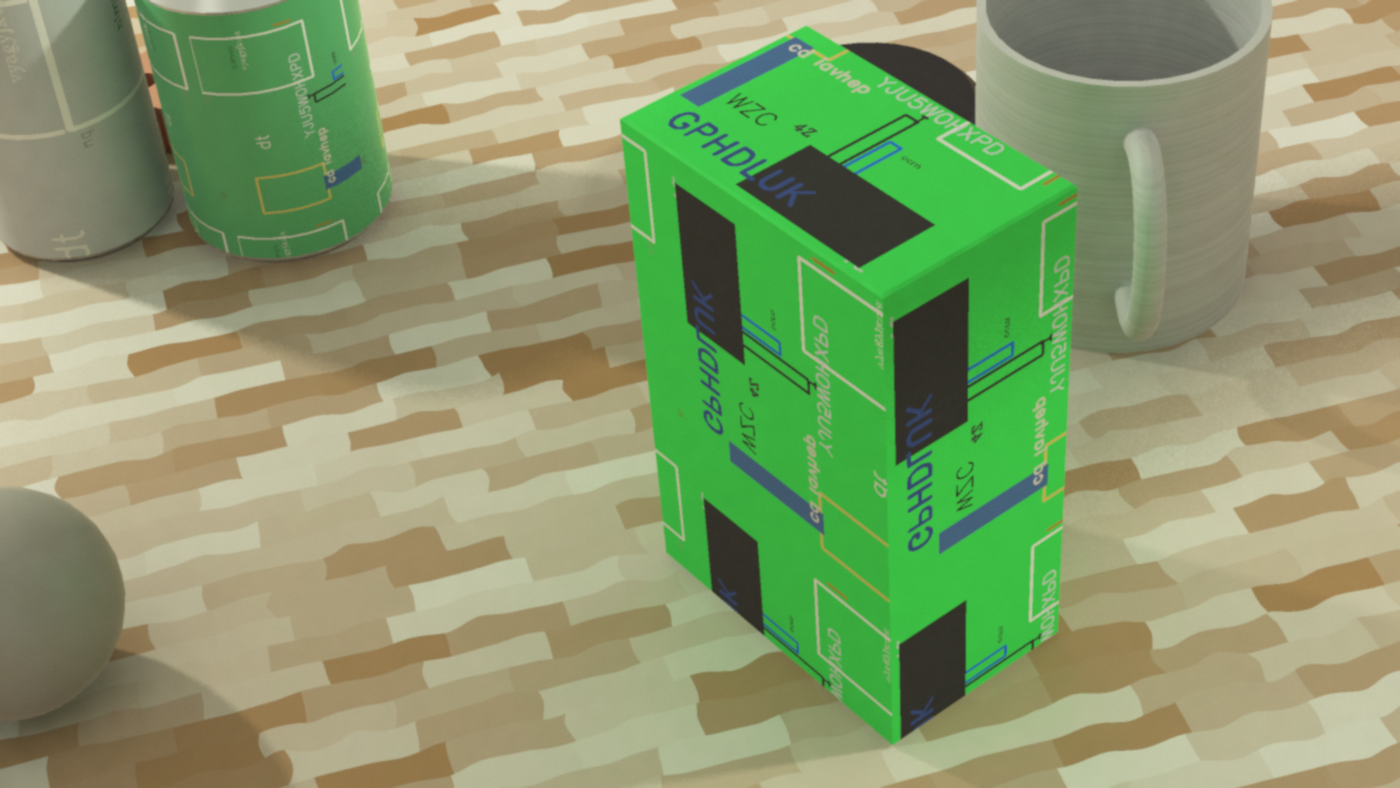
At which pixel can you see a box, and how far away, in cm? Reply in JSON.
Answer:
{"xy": [856, 370], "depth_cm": 58.5}

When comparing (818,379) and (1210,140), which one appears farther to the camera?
(1210,140)

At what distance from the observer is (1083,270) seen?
0.764 m

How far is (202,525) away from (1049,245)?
300mm

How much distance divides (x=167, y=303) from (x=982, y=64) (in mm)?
297

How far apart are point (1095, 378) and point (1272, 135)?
15.2 centimetres

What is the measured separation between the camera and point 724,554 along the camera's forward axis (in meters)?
0.694

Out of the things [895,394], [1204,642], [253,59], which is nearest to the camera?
[895,394]

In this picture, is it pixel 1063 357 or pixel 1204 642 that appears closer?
pixel 1063 357

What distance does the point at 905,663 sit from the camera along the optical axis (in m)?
0.646

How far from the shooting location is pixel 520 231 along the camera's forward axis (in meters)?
0.856

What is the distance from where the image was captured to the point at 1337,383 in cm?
76.5

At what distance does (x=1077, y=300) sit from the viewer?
773mm

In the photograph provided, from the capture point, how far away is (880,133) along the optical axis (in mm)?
609

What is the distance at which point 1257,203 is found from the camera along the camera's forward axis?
2.754 ft

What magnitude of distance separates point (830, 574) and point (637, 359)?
173 millimetres

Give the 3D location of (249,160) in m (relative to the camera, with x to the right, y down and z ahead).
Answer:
(-0.154, -0.080, 0.818)

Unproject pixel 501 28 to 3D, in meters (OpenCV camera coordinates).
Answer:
(-0.079, -0.146, 0.959)
